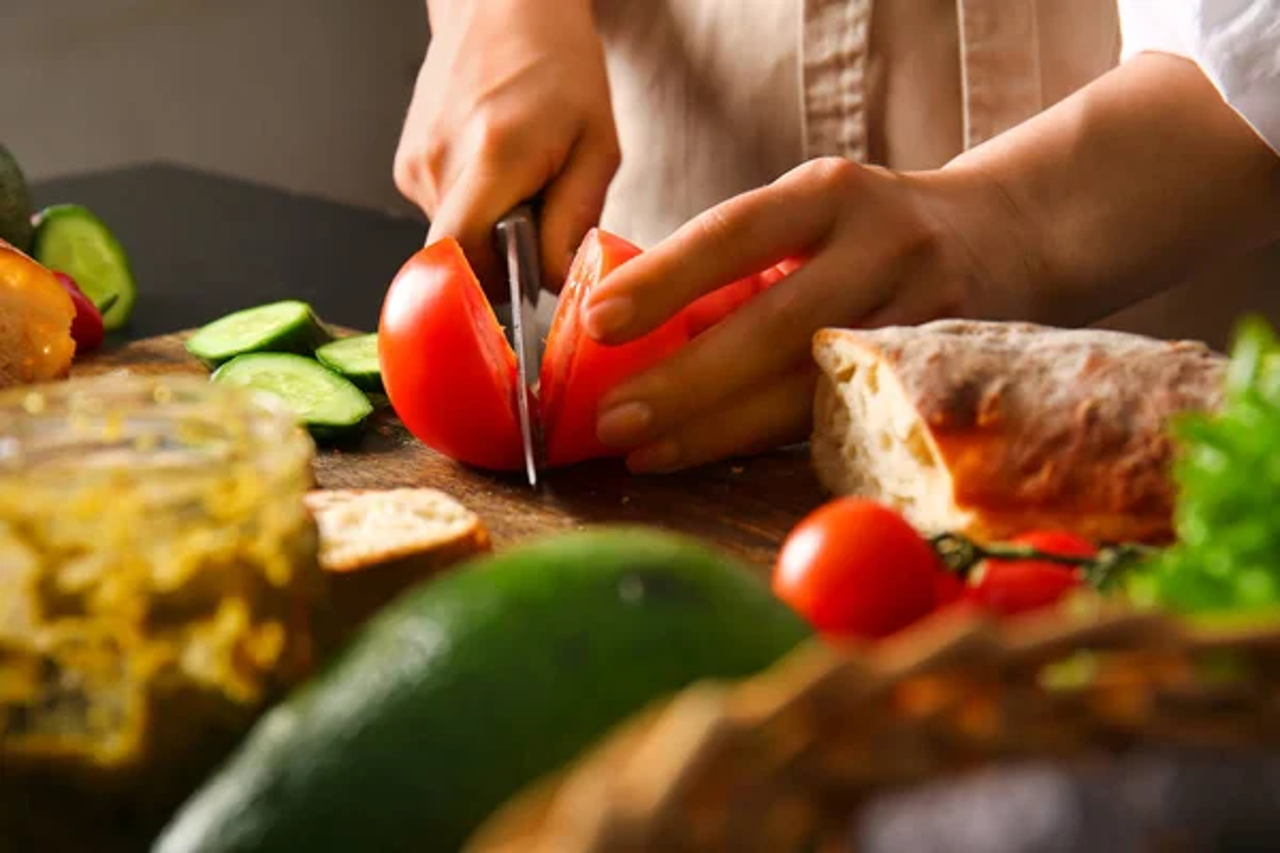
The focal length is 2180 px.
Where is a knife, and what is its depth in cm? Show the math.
Position in the image: (523, 312)
Edge pixels: (519, 205), (532, 485)
Size in the image = √((532 − 519)² + (485 − 205)²) = 280 px
Real size ≈ 10.0 cm
Depth = focal length × real size ÷ size in the image = 2180 × 10.0 ÷ 280 = 77.9 cm
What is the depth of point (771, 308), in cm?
71.1
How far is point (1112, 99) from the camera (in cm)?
75.6
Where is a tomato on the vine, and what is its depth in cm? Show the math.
Position in the image: (858, 570)
Edge pixels: (779, 557), (946, 583)
Size in the image = √((946 − 779)² + (583 − 557)²) = 169 px
Real size ≈ 4.1 cm
Depth = focal length × real size ÷ size in the image = 2180 × 4.1 ÷ 169 = 52.9 cm
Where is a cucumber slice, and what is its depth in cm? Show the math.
Position in the image: (304, 391)
Edge pixels: (229, 361), (365, 419)
Size in the image = √((365 − 229)² + (419 − 361)²) = 148 px
Real size ≈ 5.4 cm
Depth = focal length × real size ÷ size in the image = 2180 × 5.4 ÷ 148 = 79.5 cm
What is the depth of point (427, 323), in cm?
72.1
